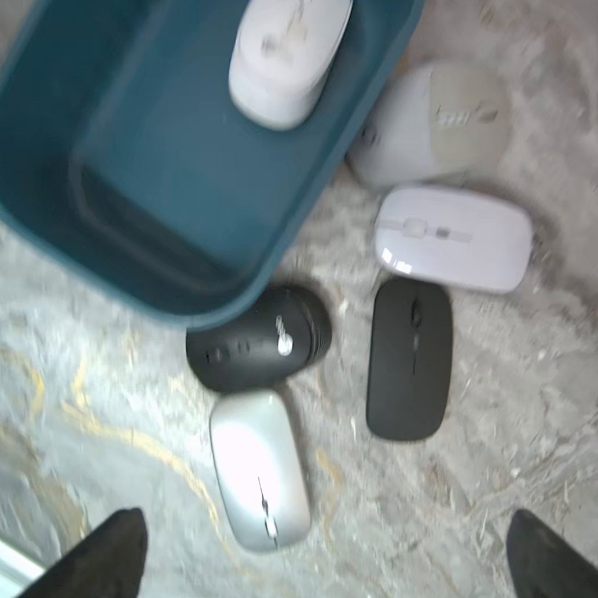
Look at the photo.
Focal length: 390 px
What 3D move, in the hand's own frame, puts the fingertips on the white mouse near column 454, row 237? Right: 8.3 cm, then up: 1.2 cm, then forward: 19.0 cm
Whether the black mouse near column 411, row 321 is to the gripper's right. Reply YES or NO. YES
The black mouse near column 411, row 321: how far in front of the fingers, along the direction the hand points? 17.1 cm
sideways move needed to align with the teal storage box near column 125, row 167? Left: 13.6 cm
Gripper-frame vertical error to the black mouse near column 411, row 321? Down: 3.8 cm
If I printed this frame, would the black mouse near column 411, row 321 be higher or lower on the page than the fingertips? Higher
